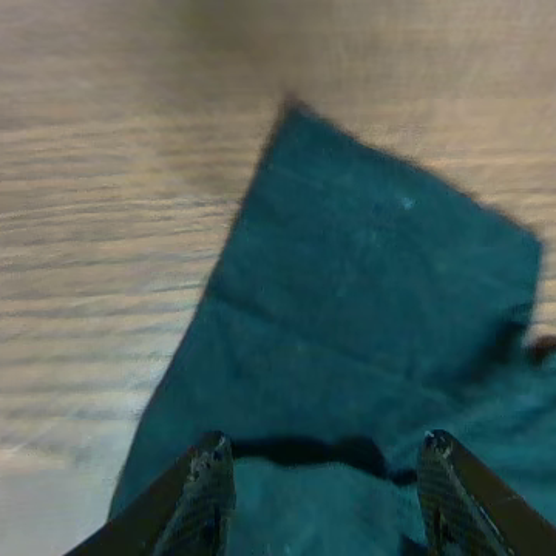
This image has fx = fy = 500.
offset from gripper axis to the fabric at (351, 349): right: 0.5 inches / down: 2.1 inches
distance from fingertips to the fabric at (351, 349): 5.0 inches
